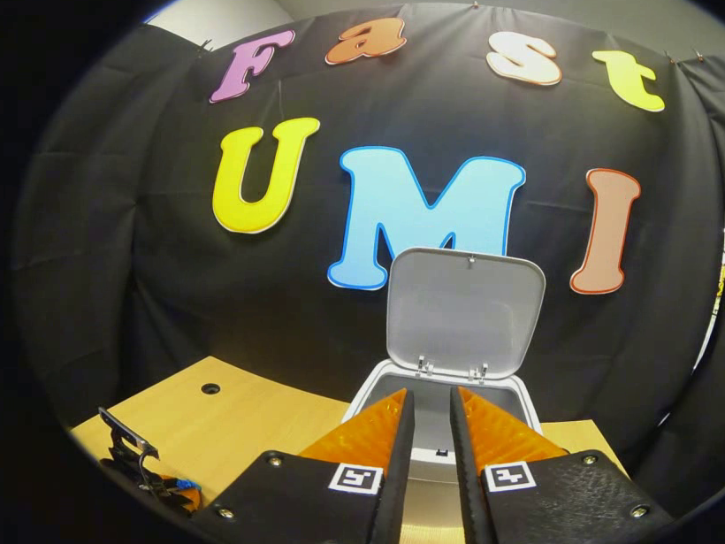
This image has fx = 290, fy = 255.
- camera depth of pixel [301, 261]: 57.7 cm
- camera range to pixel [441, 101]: 46.3 cm
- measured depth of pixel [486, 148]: 44.9 cm
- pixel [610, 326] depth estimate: 43.2 cm
